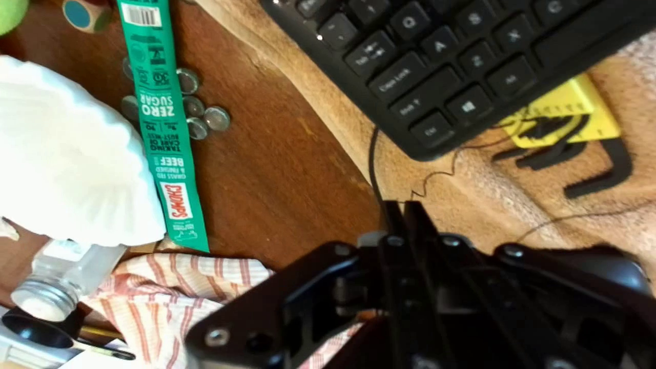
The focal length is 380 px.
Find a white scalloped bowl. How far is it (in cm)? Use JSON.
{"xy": [72, 153], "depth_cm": 31.8}
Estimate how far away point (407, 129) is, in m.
0.22
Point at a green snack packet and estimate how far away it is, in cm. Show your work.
Position in the image: (158, 118)
Endpoints: (140, 129), (187, 122)
Size in the image = √((187 − 140)² + (129 − 122)²) = 48 px
Actual size ≈ 3.5 cm
Distance from the camera = focal length × actual size ÷ size in the image = 380 × 3.5 ÷ 48 = 27.7 cm
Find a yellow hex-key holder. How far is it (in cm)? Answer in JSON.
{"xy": [579, 110], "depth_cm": 21.2}
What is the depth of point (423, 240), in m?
0.14
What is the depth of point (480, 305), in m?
0.09
